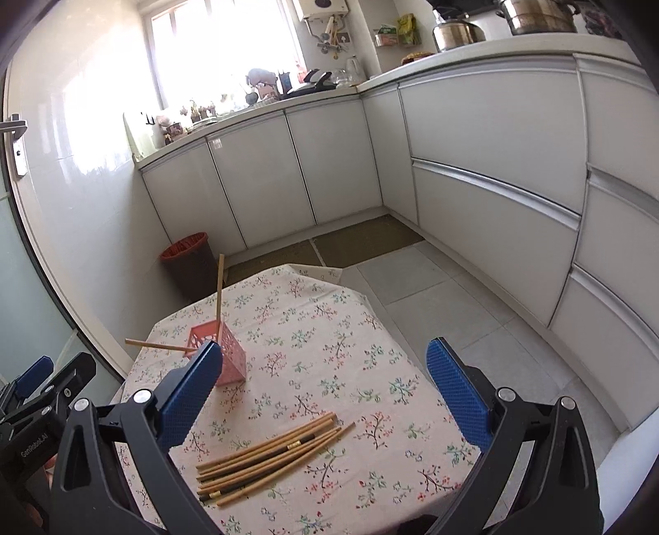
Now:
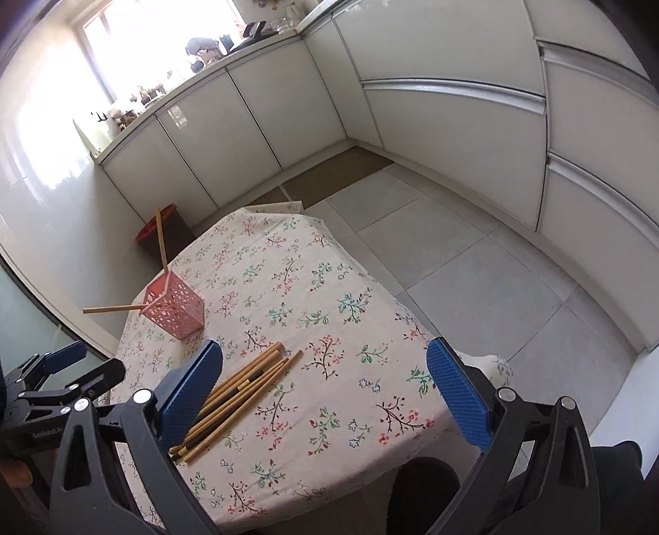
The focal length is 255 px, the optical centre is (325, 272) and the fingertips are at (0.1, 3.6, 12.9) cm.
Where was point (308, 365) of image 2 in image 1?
[360, 435]
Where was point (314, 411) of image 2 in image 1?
[364, 474]
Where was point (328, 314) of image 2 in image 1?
[380, 393]
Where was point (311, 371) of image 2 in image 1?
[363, 441]
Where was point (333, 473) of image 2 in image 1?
[377, 523]
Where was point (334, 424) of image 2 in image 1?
[381, 485]
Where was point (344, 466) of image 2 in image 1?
[387, 518]
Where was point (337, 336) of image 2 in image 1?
[388, 414]
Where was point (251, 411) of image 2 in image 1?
[300, 469]
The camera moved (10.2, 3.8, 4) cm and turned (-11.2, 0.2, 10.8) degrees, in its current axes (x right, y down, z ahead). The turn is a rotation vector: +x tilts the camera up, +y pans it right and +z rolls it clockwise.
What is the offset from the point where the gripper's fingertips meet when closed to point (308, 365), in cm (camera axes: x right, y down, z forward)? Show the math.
Match in image 1: (360, 435)
Lens distortion: too large to triangulate
Depth ≈ 28.9 cm
Right of the camera ≈ -2.0 cm
Down from the camera ≈ 11.1 cm
Offset = (right, down, depth) − fingertips = (-2.0, 11.1, 28.9) − (0.1, 3.6, 12.9) = (-2.1, 7.5, 16.0) cm
Between the fingers? no
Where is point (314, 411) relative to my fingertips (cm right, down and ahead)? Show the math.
Match in image 1: (364, 474)
Lens distortion: too large to triangulate
Depth ≈ 24.6 cm
Right of the camera ≈ -1.1 cm
Down from the camera ≈ 15.1 cm
Offset = (right, down, depth) − fingertips = (-1.1, 15.1, 24.6) − (0.1, 3.6, 12.9) = (-1.2, 11.5, 11.7) cm
Between the fingers? no
